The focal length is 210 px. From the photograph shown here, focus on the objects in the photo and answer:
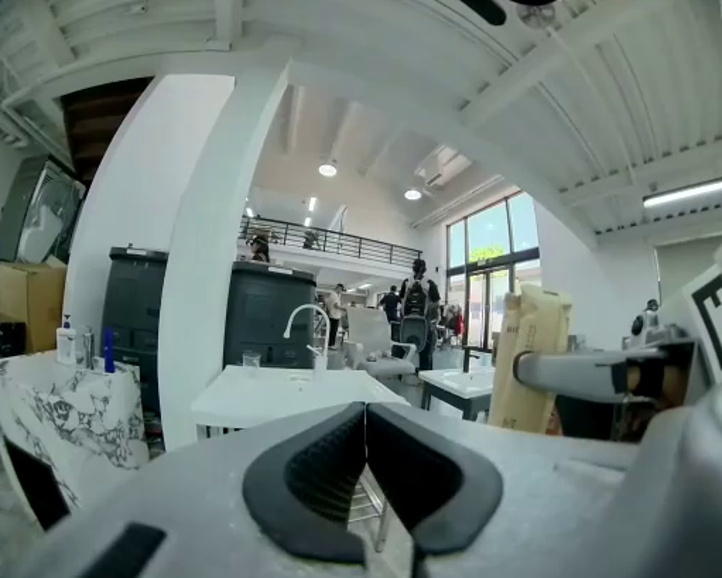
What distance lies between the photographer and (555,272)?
356.5 cm

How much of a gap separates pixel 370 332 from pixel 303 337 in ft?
2.835

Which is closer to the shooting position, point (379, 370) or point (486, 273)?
point (379, 370)

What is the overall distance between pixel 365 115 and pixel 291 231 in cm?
369.2

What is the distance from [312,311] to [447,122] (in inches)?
69.95

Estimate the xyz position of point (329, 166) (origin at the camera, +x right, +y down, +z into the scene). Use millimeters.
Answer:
(-875, -3456, 5548)

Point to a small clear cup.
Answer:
(252, 361)

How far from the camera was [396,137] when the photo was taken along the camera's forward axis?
464.7cm

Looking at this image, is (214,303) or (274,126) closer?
(214,303)

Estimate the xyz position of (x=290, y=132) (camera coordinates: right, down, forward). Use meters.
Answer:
(-1.821, -4.059, 4.720)

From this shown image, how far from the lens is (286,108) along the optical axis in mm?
4069

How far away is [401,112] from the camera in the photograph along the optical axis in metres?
1.380

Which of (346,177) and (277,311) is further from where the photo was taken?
(346,177)

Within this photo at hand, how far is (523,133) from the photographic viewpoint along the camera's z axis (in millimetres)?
1435

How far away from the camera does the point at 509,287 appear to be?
490.0 cm

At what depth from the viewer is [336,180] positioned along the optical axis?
6.190m

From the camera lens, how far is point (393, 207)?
22.868ft

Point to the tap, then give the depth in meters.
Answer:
[320, 358], 0.977 meters

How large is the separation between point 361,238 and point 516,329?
673.9 cm
